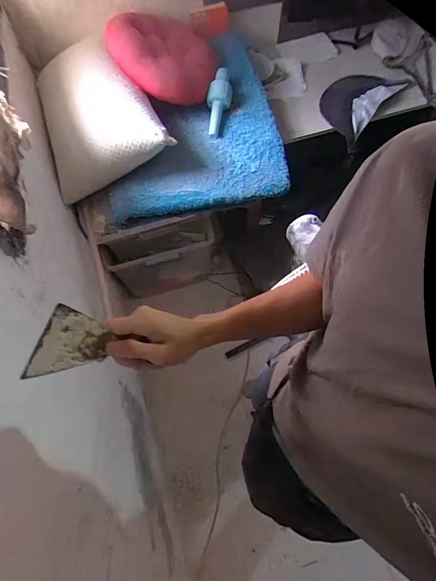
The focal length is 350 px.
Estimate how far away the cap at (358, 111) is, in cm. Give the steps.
Opposite edges: (408, 80), (348, 155)
Physical size ≈ 34.7 cm
Size in the image = √((408 − 348)² + (155 − 80)²) = 96 px
Distance from the camera = focal length × physical size / size in the image = 350 × 34.7 / 96 = 126.5 cm
